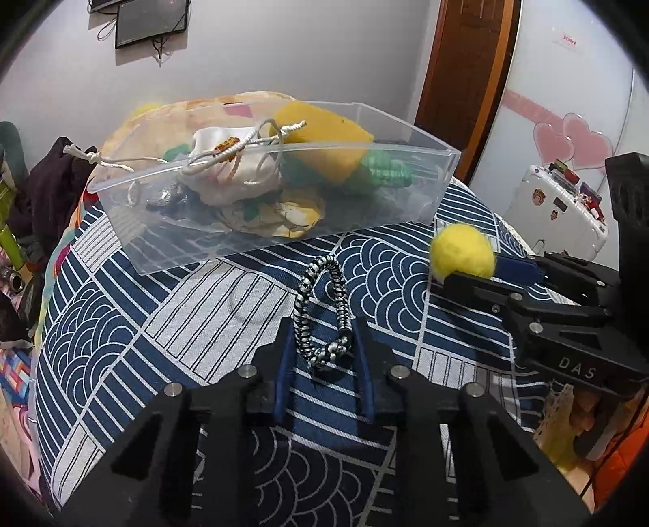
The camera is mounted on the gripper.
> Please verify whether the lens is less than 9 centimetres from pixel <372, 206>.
No
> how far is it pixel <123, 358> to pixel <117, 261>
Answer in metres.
A string stretched from pixel <123, 358> to pixel <117, 261> would measure 0.081 metres.
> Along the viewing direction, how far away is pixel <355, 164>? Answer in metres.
From where the picture was taken, pixel <355, 164> is about 0.145 metres away.
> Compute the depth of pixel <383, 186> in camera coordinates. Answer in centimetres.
Relative to the camera, pixel <383, 186> sits at a depth of 17.0 centimetres.
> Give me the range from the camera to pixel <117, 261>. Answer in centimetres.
The distance between the lens and pixel <117, 261> is 13.9 centimetres.
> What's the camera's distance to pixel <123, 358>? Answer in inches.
In this image, the depth of pixel <123, 358> is roughly 3.9 inches.
